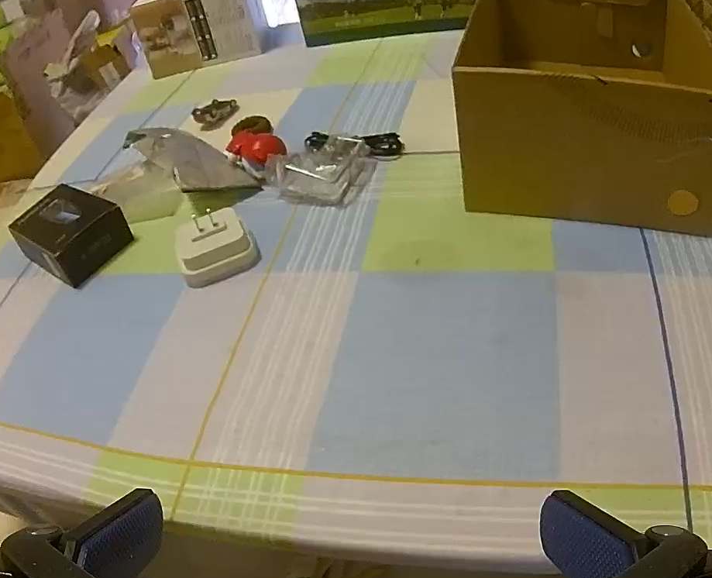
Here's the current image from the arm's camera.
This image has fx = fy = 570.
**Question:** Which one is closer up, point [510, 548] or point [1, 218]?
**Answer:** point [510, 548]

**Question:** Which one is closer up, point [242, 418] or point [506, 60]?
**Answer:** point [242, 418]

**Question:** Which one is closer up, point [642, 576] or point [288, 151]?
**Answer:** point [642, 576]

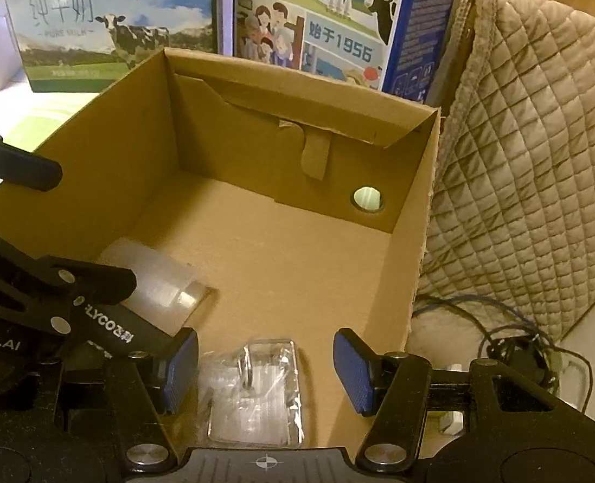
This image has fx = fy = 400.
**Question:** Which one is closer up, point [305, 191] or point [84, 243]?
**Answer:** point [84, 243]

**Question:** Which one is closer up, point [568, 59] or point [497, 208]?
**Answer:** point [568, 59]

**Question:** Which one is closer up, point [471, 53] or point [477, 193]?
**Answer:** point [471, 53]

